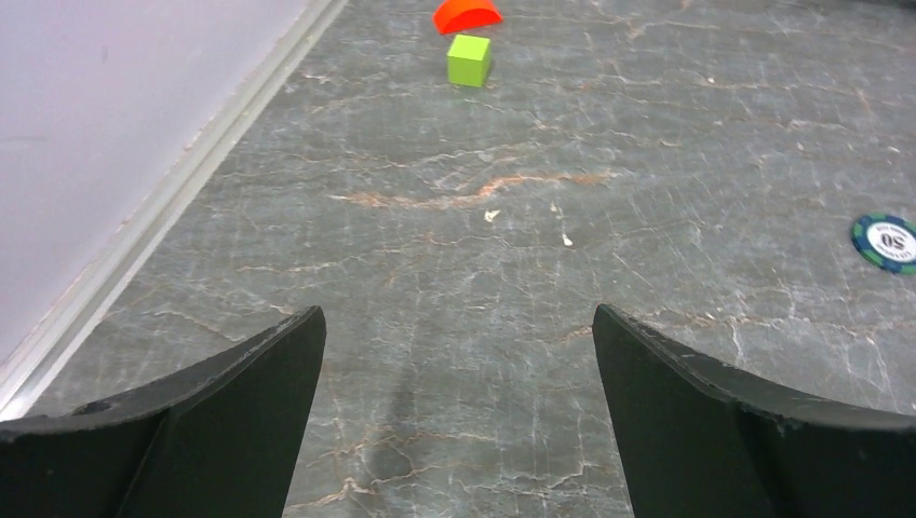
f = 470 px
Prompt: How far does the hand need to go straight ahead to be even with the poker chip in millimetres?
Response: 102 millimeters

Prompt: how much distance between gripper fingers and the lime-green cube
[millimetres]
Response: 240 millimeters

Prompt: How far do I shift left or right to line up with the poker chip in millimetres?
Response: 244 millimeters to the right

